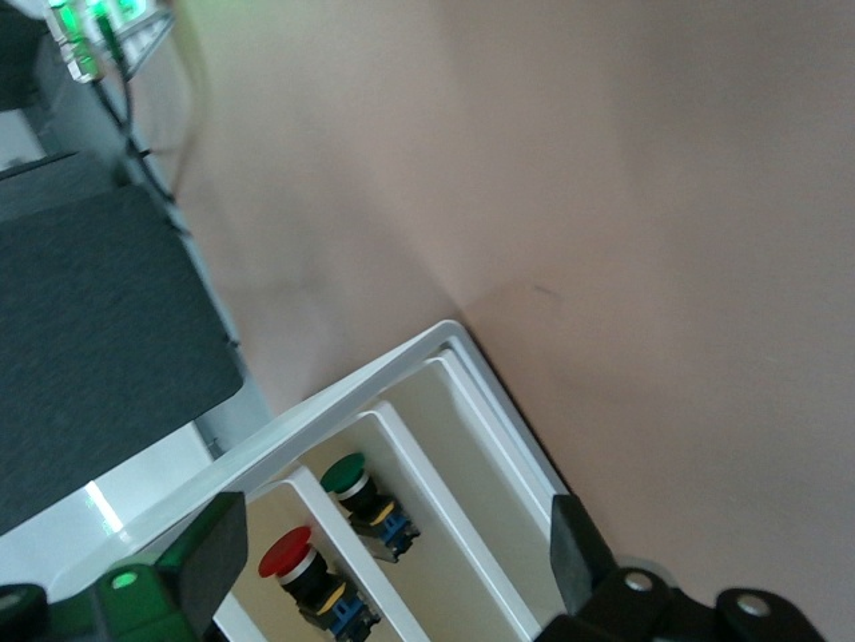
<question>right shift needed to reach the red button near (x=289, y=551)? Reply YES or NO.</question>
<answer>NO.</answer>
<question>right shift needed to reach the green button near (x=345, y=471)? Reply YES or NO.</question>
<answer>NO.</answer>
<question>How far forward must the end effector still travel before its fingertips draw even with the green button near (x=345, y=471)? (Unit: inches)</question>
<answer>8.0 inches.</answer>
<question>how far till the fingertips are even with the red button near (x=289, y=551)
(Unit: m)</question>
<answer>0.142 meters.</answer>
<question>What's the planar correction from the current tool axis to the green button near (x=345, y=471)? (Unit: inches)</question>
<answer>Left: 2.0 inches; down: 2.3 inches.</answer>
